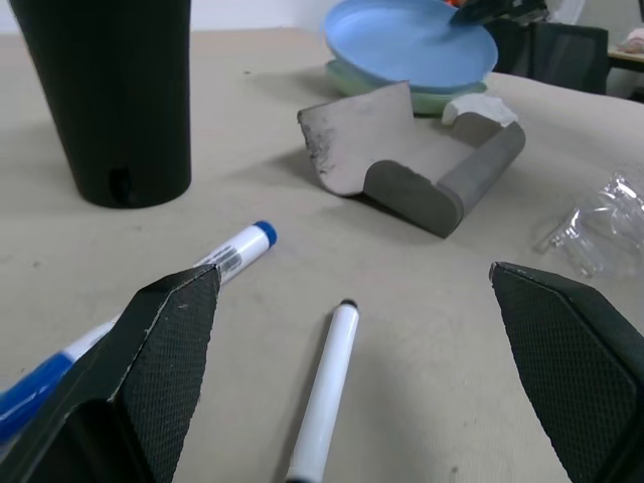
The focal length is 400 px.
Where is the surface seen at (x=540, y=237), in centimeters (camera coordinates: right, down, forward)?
(12.3, -0.3, 22.2)

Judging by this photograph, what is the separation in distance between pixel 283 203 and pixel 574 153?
28.3 cm

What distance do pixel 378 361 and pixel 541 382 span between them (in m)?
0.07

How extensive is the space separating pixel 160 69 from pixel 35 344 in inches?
4.81

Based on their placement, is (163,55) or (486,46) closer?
(163,55)

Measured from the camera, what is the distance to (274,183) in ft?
0.79

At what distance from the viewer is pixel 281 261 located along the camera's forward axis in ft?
0.59

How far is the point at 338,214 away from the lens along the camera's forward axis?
22.0 centimetres

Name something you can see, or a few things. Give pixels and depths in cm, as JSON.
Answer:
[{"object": "black-cap marker", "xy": [325, 387], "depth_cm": 12.0}]

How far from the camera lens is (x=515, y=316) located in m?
0.09

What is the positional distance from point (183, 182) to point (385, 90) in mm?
171

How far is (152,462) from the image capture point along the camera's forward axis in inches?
2.47

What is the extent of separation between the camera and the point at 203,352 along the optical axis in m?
0.09

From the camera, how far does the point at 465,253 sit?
0.20 metres

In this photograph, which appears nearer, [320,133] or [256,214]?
[256,214]

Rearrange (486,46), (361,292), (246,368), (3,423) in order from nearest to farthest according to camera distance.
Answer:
(3,423) < (246,368) < (361,292) < (486,46)

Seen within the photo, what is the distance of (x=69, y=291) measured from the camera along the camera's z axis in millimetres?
151

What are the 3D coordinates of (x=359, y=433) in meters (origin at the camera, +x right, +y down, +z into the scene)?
(0.011, 0.056, 0.116)
